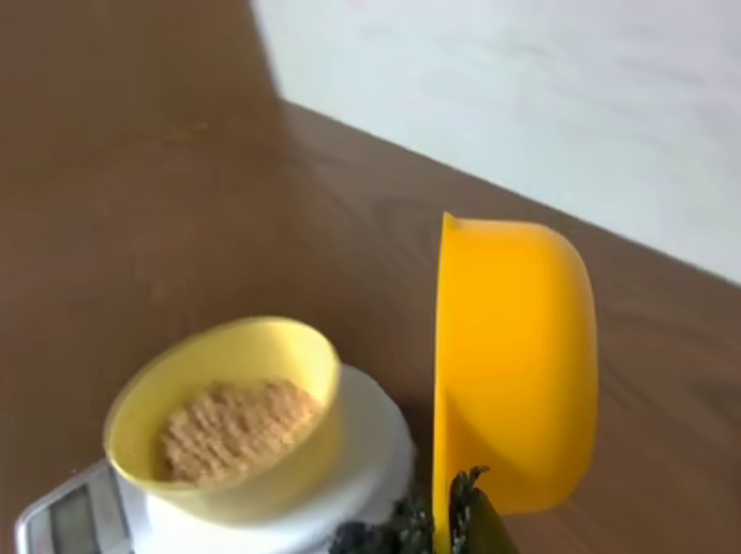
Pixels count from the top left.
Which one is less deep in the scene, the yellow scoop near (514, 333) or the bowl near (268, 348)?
yellow scoop
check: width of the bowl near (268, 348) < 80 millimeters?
No.
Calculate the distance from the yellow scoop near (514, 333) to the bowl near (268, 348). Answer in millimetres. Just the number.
268
